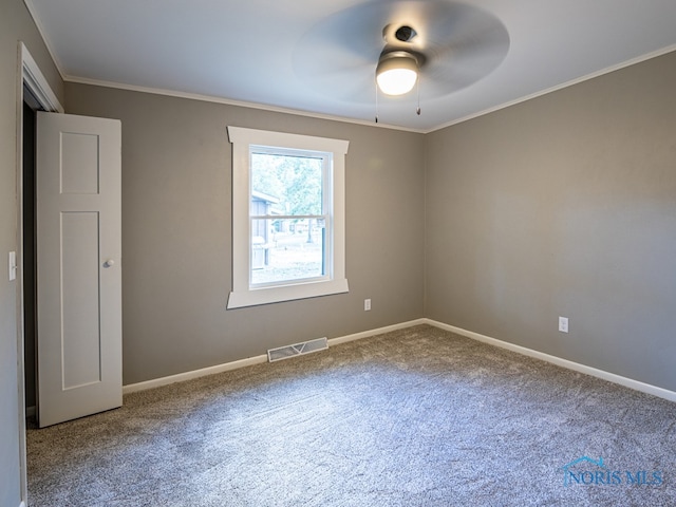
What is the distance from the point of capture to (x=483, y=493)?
1671 mm

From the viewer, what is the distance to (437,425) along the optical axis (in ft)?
7.41

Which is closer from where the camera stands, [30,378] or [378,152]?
[30,378]

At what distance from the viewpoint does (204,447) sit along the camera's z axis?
6.75 ft

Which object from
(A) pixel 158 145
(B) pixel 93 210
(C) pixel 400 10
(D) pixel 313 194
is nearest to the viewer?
(C) pixel 400 10

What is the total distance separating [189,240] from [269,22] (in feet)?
5.82

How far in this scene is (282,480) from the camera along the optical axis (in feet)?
5.88

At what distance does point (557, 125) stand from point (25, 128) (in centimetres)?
400

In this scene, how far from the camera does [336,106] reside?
10.8 ft

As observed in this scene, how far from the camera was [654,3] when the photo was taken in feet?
5.93

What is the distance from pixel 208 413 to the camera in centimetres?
243

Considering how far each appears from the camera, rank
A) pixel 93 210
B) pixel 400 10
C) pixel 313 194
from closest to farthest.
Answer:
pixel 400 10, pixel 93 210, pixel 313 194

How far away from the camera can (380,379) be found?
2.93 metres

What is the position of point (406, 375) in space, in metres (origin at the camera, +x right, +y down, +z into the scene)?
(0.57, 1.03, 3.00)

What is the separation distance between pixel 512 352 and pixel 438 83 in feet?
8.37

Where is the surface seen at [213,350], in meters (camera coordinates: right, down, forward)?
(-1.09, 0.85, 3.12)

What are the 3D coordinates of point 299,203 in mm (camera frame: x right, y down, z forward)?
(-387, -504, 3574)

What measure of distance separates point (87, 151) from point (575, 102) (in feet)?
12.0

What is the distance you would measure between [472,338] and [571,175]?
1.88m

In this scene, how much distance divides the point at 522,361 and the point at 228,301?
8.87 feet

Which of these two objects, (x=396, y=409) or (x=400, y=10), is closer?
(x=400, y=10)

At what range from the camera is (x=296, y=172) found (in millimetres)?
3547

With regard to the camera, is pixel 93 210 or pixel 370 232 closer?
pixel 93 210
